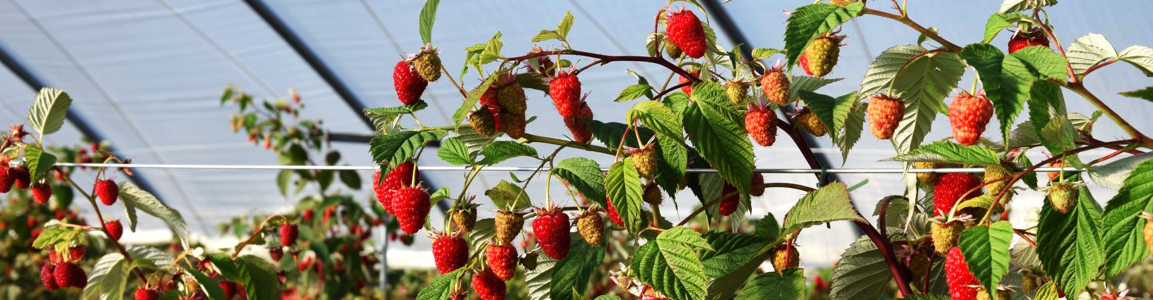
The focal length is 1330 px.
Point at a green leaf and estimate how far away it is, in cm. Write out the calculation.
Position in the image: (949, 155)
Opposite edges: (882, 159), (998, 156)
Size in the image = sqrt((998 - 882)**2 + (159 - 156)**2) = 116 px
Physical size ~ 7.0 cm
Depth = focal length * physical size / size in the image = 1330 * 7.0 / 116 = 80.3 cm
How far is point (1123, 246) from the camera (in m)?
0.720
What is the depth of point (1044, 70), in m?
0.712
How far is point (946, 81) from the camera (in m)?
0.819
